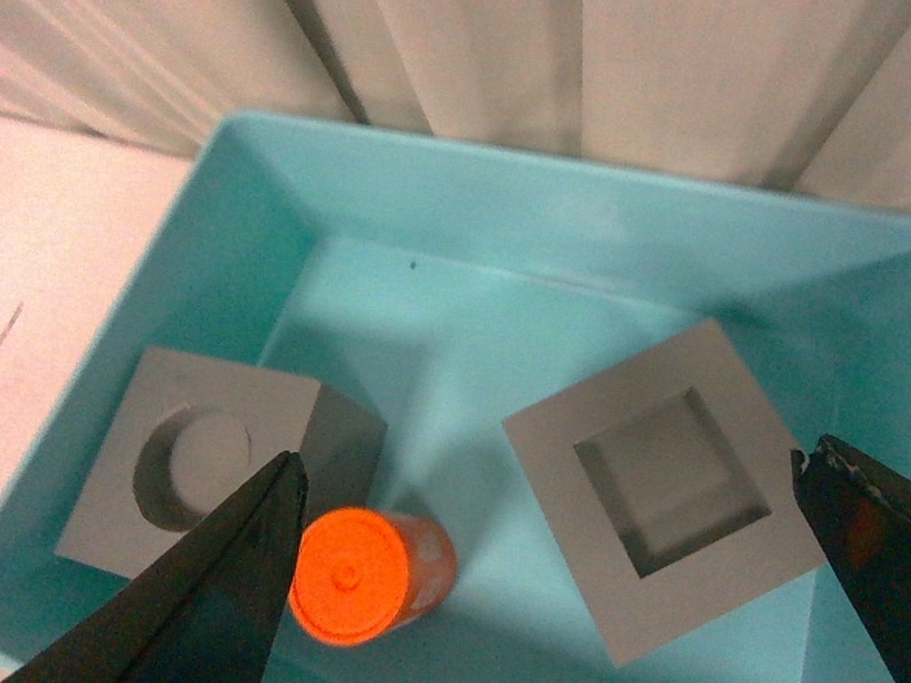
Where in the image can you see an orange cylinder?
(355, 575)
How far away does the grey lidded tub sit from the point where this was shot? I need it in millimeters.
grey lidded tub not visible
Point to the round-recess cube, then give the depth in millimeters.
(199, 465), 263 mm
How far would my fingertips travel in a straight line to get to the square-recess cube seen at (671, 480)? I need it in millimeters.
137 mm
